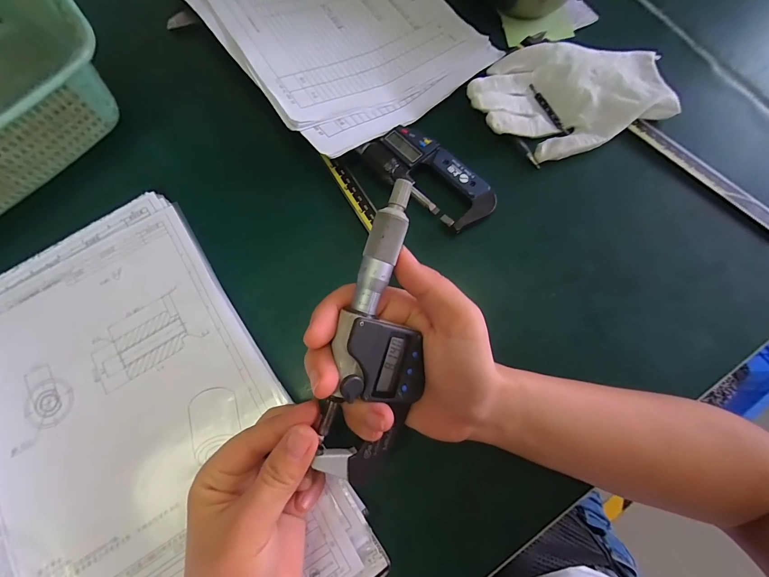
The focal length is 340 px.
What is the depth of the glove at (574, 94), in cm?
30.0
